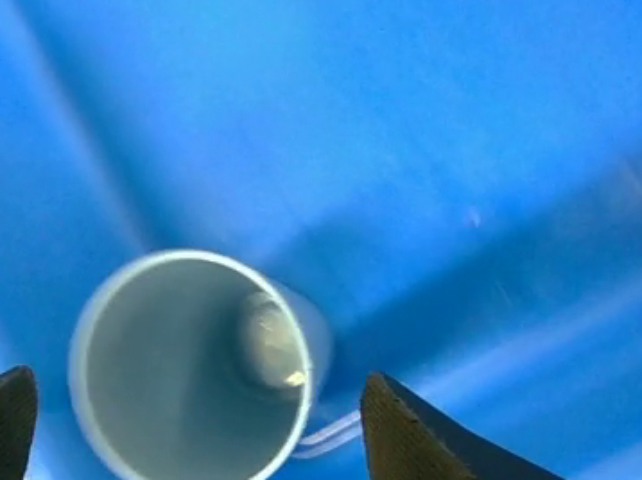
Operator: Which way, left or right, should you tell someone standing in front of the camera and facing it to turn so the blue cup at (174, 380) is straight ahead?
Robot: right
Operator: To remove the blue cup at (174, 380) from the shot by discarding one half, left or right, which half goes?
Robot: left
